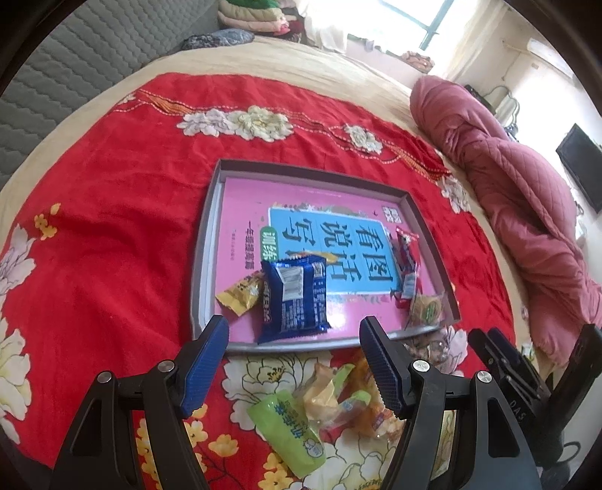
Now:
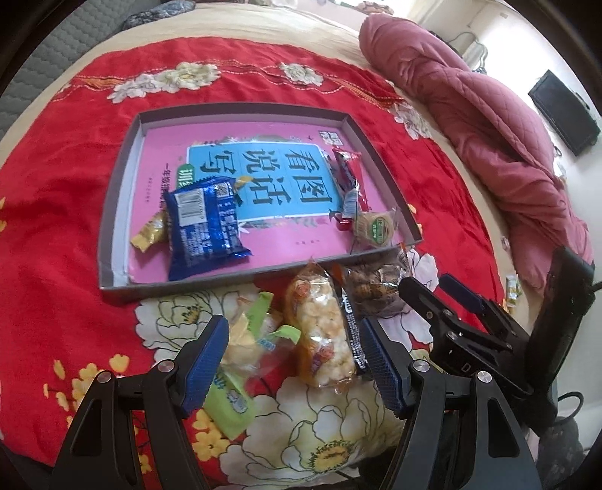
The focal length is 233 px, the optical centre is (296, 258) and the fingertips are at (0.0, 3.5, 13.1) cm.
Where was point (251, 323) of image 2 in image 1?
[335, 389]
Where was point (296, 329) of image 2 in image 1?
[368, 393]
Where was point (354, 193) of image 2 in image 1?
[413, 277]
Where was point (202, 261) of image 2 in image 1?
[291, 330]
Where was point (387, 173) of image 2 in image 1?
[437, 255]
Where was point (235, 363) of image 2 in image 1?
[321, 419]
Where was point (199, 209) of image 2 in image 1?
[298, 286]
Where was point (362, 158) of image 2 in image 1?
[419, 240]
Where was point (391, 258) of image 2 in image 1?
[436, 336]
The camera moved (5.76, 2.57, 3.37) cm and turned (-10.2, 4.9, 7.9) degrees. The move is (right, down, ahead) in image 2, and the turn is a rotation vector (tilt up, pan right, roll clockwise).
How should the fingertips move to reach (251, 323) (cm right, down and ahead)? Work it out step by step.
In image 1: (335, 389)
Lens distortion: too large to triangulate
Estimated depth: about 14.6 cm
Right of the camera: about -3.0 cm
Down from the camera: about 4.3 cm
Offset = (right, down, depth) - fingertips = (-3.0, 4.3, 14.6) - (0.0, 3.5, 13.1) = (-3.0, 0.8, 1.5) cm
Would the fingertips close on that exact spot? maybe
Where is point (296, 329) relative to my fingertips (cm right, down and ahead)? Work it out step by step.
In image 1: (368, 393)
Lens distortion: too large to triangulate
Estimated depth: about 14.9 cm
Right of the camera: about 0.0 cm
Down from the camera: about 4.7 cm
Offset = (right, down, depth) - fingertips = (0.0, 4.7, 14.9) - (0.0, 3.5, 13.1) = (0.0, 1.2, 1.8) cm
Would the fingertips close on that exact spot? maybe
